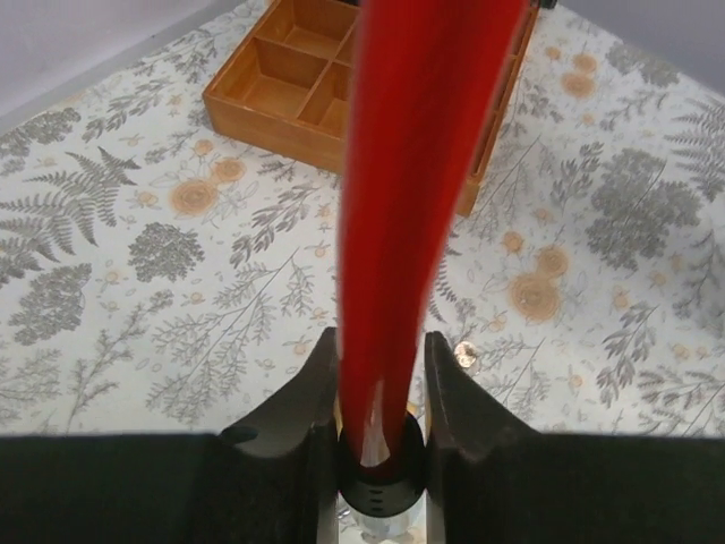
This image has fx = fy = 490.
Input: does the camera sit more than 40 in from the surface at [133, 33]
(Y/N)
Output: N.
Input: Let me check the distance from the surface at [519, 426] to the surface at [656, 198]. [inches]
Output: 18.7 in.
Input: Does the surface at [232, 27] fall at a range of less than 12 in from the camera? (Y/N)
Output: N.
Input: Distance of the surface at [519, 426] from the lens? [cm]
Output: 8.1 cm.
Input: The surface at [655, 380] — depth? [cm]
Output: 37.6 cm.
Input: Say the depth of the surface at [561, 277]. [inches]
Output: 16.5 in.
